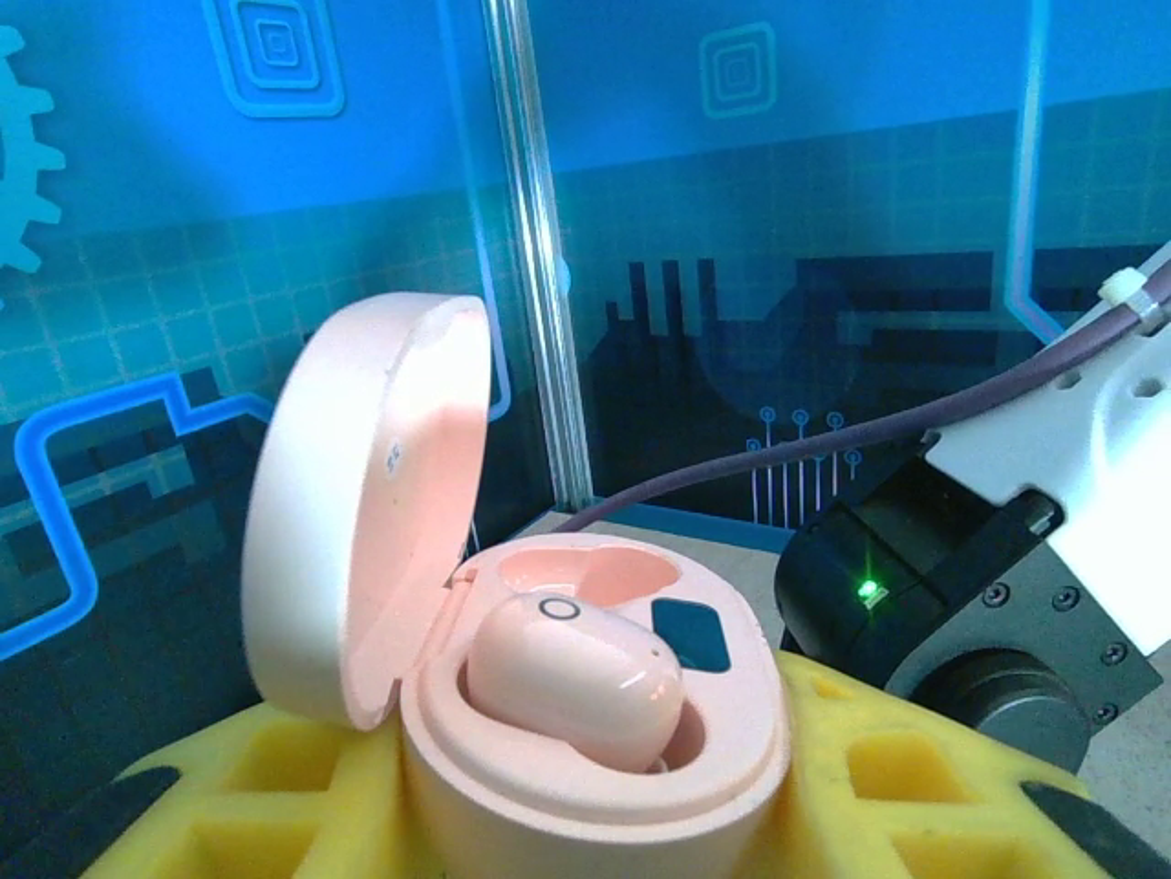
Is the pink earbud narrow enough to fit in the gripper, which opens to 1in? yes
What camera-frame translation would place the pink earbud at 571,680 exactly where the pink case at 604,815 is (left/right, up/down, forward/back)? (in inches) right: 0.1in, down: 0.4in, back: 0.3in
